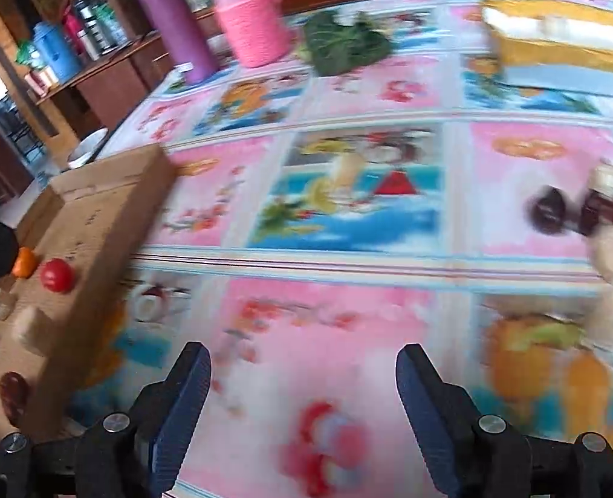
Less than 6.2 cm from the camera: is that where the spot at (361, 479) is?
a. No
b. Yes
a
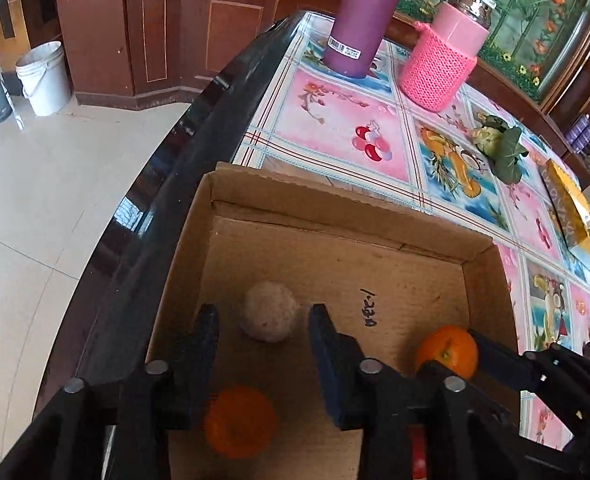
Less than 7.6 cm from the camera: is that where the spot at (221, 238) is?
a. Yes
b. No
b
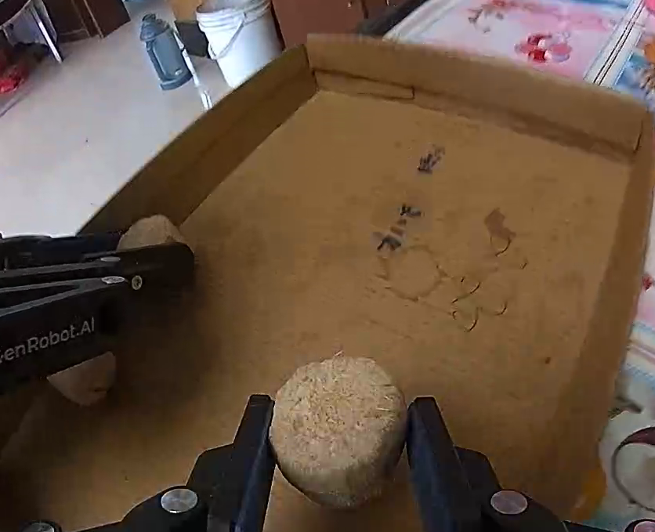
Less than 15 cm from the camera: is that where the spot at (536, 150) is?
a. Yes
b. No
b
